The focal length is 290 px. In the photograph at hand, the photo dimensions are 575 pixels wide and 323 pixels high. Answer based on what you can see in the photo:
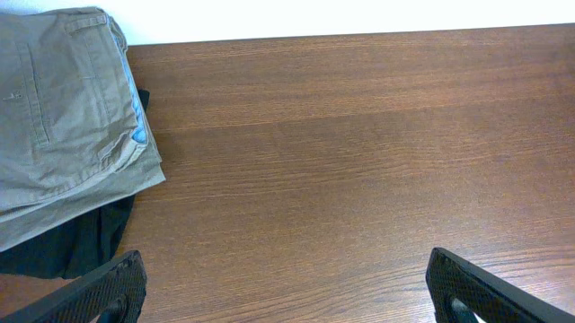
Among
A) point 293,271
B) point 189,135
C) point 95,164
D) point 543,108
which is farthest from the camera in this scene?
point 543,108

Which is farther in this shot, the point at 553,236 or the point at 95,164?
the point at 553,236

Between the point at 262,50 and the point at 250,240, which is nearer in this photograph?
the point at 250,240

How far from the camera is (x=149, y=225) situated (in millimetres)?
382

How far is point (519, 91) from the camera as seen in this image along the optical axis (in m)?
0.508

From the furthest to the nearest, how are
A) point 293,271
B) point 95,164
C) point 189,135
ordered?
point 189,135 > point 293,271 > point 95,164

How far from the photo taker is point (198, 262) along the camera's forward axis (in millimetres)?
377

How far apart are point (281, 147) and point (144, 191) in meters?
0.198

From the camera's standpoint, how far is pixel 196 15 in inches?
16.11

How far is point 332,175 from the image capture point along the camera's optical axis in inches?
16.89

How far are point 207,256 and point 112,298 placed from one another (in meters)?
0.319

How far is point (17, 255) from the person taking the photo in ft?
1.084

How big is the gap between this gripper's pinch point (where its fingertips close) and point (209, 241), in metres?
0.316

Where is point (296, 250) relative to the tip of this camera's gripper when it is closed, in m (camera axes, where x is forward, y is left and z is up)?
(0.300, -0.011, -0.086)

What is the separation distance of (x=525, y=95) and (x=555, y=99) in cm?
5.9

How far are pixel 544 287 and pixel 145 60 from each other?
684mm

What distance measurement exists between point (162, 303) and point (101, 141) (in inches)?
8.30

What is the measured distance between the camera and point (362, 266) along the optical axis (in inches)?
15.78

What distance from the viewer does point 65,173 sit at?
0.332 metres

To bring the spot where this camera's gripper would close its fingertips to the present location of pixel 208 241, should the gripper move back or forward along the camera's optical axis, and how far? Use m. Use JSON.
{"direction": "forward", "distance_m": 0.290}

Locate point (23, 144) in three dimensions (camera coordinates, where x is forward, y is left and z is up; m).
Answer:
(0.333, 0.306, 0.020)

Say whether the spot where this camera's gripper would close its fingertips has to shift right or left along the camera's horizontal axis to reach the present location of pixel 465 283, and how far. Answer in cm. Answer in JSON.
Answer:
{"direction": "right", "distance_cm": 4.7}

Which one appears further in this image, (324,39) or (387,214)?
(324,39)

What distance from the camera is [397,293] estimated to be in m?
0.396

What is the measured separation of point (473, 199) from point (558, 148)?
7.61 inches

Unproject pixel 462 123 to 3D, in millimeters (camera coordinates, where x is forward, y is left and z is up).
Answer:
(477, -286, 64)

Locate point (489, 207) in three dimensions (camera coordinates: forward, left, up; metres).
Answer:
(0.445, -0.308, -0.070)
